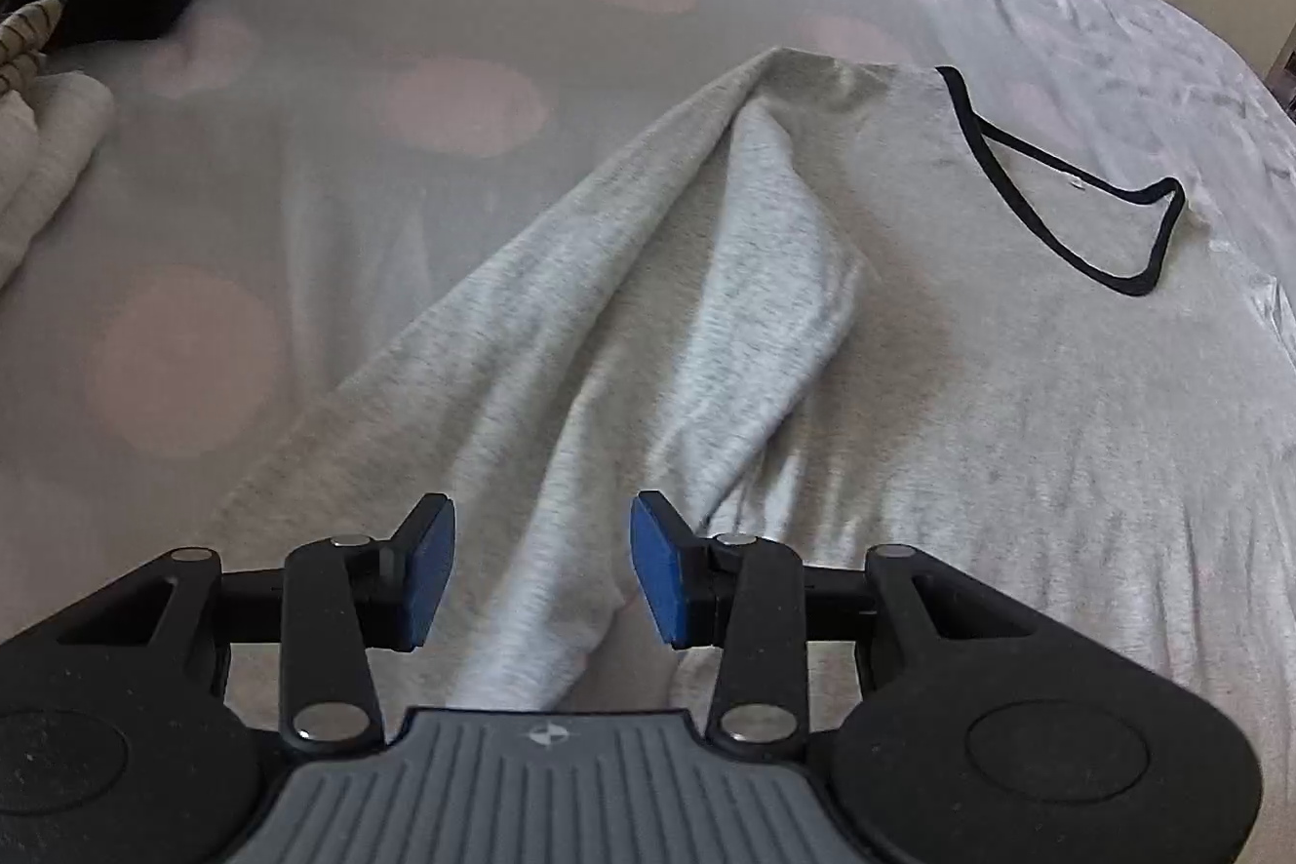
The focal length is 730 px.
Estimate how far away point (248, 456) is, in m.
0.217
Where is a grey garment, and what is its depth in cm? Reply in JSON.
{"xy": [638, 343], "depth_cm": 25.8}
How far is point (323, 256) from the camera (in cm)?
26.7
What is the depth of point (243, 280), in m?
0.256
